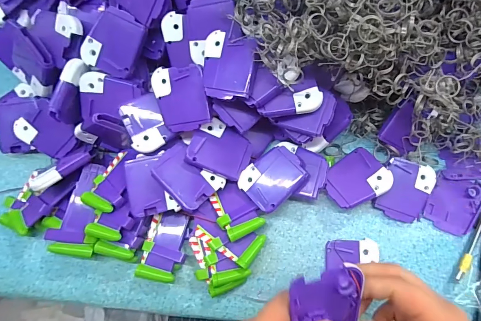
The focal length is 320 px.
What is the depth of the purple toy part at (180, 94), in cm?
30.3
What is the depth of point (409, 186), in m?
0.327
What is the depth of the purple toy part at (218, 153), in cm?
32.2
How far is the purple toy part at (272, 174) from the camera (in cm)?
31.8
